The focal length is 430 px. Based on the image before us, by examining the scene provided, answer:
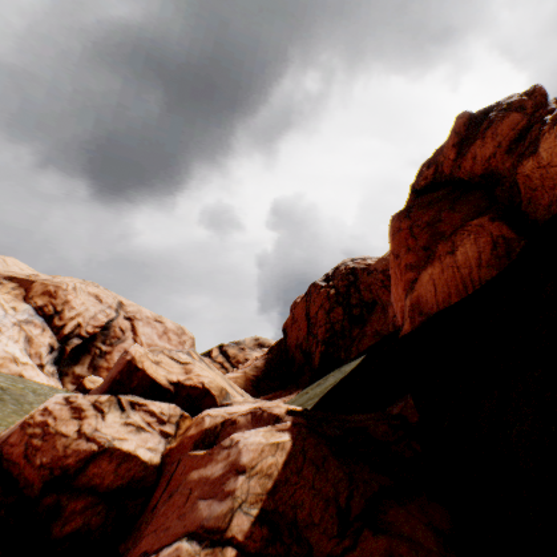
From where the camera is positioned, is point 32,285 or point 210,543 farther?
point 32,285

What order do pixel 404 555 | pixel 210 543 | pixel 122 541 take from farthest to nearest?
1. pixel 122 541
2. pixel 210 543
3. pixel 404 555

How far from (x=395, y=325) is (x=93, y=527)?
22.9 m

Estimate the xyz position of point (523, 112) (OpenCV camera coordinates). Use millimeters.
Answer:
(10345, -7083, 17424)

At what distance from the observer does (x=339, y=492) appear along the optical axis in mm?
10300

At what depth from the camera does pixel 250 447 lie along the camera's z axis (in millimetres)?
11226

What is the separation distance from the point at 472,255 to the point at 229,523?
13626 millimetres

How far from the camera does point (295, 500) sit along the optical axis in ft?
33.0

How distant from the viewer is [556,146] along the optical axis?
14.7 metres

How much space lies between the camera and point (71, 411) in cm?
1591

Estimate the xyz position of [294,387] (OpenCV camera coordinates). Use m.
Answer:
(1.21, 8.15, 34.36)

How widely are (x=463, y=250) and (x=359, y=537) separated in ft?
41.2

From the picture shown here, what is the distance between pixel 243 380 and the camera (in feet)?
127

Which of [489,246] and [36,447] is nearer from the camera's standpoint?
[36,447]

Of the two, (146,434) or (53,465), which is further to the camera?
(146,434)

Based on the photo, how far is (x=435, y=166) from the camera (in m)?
21.1

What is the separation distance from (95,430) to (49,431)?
1.48 m

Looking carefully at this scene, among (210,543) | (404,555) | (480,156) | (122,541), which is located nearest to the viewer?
(404,555)

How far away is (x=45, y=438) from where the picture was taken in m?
15.0

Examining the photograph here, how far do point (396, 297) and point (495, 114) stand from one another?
9971 millimetres

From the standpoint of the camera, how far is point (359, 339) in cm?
3604

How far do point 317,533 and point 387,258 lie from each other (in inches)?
1221

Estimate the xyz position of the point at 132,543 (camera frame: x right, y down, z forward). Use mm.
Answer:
(-4072, 7207, 12825)
